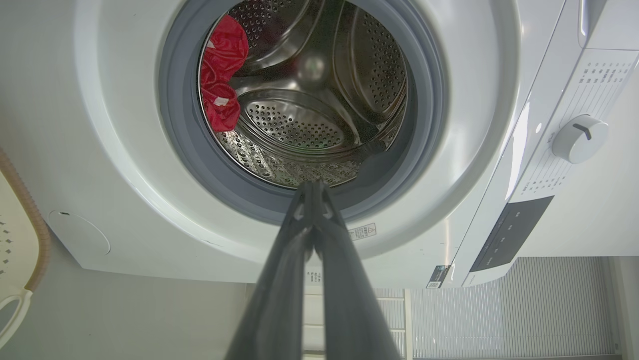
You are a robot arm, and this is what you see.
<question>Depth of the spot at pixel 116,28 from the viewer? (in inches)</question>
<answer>about 10.2 in</answer>
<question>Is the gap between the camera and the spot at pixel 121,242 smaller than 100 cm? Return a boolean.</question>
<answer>true</answer>
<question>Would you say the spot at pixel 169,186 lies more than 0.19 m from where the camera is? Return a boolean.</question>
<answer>true</answer>
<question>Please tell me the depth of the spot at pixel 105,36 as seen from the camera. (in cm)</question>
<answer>about 26.2 cm</answer>
